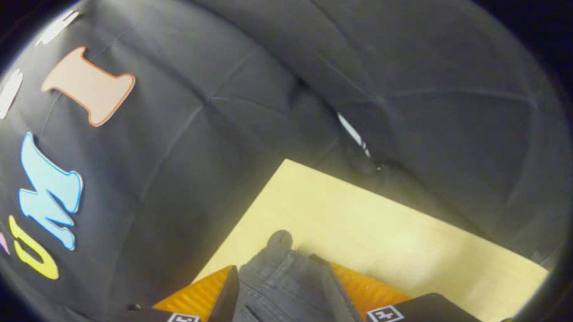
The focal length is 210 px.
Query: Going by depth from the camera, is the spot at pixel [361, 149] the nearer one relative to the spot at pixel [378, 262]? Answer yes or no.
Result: No
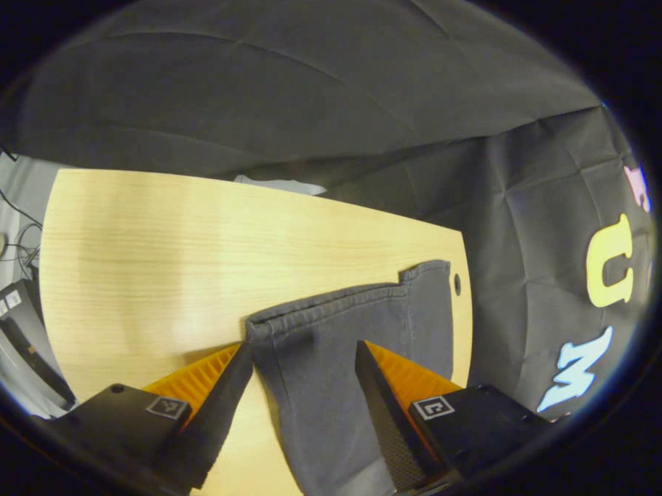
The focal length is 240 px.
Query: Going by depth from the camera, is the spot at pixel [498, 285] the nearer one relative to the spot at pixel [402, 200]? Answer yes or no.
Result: Yes
